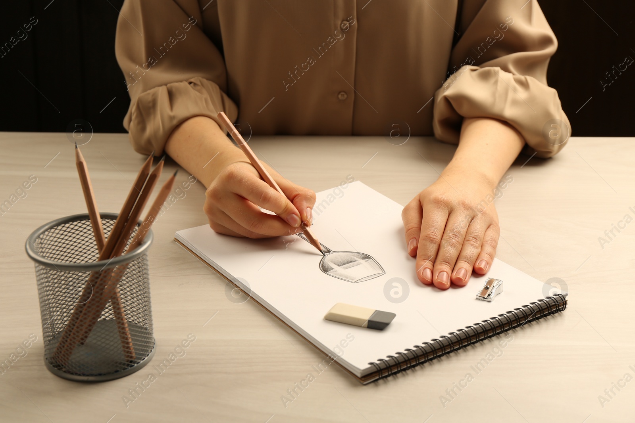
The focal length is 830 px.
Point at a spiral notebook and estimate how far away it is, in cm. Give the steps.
Pixel: (369, 286)
Edges: (175, 238), (562, 308)
Size in the image = √((562 - 175)² + (308 - 238)²) = 393 px
Real size ≈ 33.4 cm
Distance from the camera = focal length × real size / size in the image = 830 × 33.4 / 393 = 70.5 cm
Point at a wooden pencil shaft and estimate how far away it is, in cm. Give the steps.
Pixel: (100, 248)
Edges: (77, 146), (130, 359)
Size in the image = √((130 - 77)² + (359 - 146)²) = 219 px
Real size ≈ 16.0 cm
Distance from the camera = focal length × real size / size in the image = 830 × 16.0 / 219 = 60.6 cm
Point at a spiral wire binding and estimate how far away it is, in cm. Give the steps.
Pixel: (466, 339)
Edges: (365, 381), (565, 299)
Size in the image = √((565 - 365)² + (381 - 299)²) = 216 px
Real size ≈ 16.8 cm
Distance from the camera = focal length × real size / size in the image = 830 × 16.8 / 216 = 64.6 cm
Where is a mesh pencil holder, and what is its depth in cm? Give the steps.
Pixel: (91, 302)
Edges: (66, 217), (114, 378)
Size in the image = √((114 - 66)² + (378 - 217)²) = 168 px
Real size ≈ 12.3 cm
Distance from the camera = focal length × real size / size in the image = 830 × 12.3 / 168 = 60.8 cm
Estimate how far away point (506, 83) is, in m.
0.999
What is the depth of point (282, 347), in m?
0.646
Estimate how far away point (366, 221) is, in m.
0.833
